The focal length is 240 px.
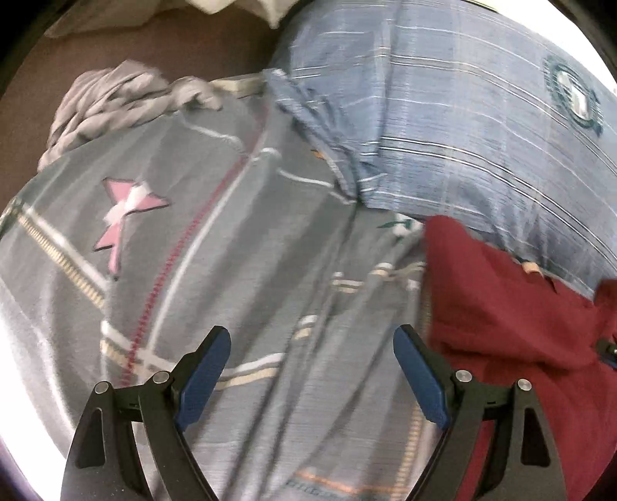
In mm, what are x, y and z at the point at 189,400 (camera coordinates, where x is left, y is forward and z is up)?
(41, 63, -48)

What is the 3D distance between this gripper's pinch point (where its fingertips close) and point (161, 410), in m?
0.092

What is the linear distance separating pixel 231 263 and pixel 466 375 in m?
0.161

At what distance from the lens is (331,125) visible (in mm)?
314

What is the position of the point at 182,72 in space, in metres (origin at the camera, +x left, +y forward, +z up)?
(0.250, 0.307, 0.362)

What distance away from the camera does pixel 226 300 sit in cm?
15.8

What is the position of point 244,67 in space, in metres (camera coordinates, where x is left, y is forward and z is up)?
(0.143, 0.377, 0.410)

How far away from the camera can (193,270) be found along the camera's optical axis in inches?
6.12

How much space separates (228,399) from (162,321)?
0.214 ft

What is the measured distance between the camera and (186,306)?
5.62 inches

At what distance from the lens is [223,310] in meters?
0.154

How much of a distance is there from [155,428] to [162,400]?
13 mm

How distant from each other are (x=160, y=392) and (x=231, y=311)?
3.82 inches

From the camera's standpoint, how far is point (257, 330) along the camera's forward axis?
0.517 feet

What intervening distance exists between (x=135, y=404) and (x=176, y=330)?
0.083 meters

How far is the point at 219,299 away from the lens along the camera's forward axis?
0.156 meters

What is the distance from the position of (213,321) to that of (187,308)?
0.020 metres

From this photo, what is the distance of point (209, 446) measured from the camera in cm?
9.9

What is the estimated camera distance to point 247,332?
15.4cm
